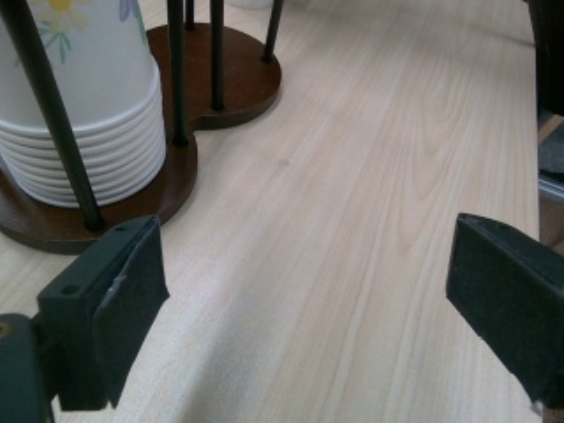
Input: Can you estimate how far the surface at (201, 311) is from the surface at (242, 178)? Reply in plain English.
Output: roughly 7.9 cm
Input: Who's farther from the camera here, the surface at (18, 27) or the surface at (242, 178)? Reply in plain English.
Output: The more distant is the surface at (242, 178).
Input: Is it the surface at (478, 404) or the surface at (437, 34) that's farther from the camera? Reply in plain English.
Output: The surface at (437, 34).
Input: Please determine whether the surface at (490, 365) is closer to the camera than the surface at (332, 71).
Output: Yes
